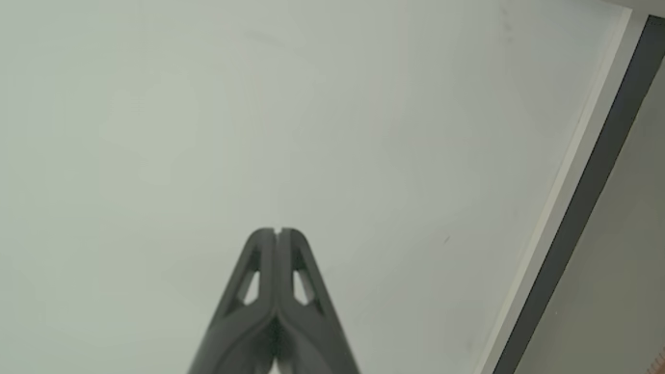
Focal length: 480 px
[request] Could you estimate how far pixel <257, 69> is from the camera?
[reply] Roughly 52.9 cm.
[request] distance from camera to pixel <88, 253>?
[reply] Roughly 59.4 cm.
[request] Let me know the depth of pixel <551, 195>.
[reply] Roughly 66.9 cm.
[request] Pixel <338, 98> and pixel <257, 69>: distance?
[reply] Roughly 10.0 cm.
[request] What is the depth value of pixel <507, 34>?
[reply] Roughly 56.1 cm.
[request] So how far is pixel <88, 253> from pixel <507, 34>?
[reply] Roughly 58.9 cm.
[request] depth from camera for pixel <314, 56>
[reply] Roughly 53.3 cm.
